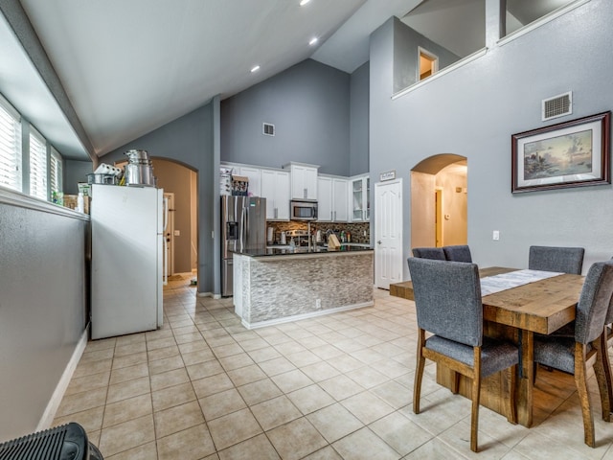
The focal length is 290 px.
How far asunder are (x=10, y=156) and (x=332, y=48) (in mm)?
6048

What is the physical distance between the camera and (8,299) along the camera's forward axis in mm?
1327

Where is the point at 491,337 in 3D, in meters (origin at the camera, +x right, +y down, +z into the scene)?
(1.24, 0.72, 1.94)

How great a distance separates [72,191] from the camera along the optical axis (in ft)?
13.2

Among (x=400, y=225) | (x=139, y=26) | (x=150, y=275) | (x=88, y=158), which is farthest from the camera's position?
(x=400, y=225)

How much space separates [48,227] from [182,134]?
3.75 m

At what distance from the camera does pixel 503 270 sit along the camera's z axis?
2.97 m

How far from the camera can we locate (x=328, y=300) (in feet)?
13.3

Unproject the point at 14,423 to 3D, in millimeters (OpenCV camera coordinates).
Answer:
(-1352, 895, 1337)

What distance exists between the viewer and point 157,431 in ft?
5.74

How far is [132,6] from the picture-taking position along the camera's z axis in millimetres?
1883

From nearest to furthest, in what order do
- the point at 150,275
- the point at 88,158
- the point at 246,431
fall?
the point at 246,431 → the point at 150,275 → the point at 88,158

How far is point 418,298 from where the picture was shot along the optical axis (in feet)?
6.15

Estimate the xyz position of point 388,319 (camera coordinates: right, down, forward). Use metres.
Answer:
(1.09, 1.19, 3.84)

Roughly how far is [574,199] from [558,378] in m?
2.08

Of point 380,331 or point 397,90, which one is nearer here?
point 380,331

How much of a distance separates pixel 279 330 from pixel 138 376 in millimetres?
1499

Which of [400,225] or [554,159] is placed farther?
[400,225]

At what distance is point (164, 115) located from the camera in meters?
4.49

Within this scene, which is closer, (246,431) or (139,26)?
(246,431)

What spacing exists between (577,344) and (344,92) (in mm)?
7104

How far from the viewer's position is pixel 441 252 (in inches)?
118

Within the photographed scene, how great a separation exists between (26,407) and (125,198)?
7.50 ft
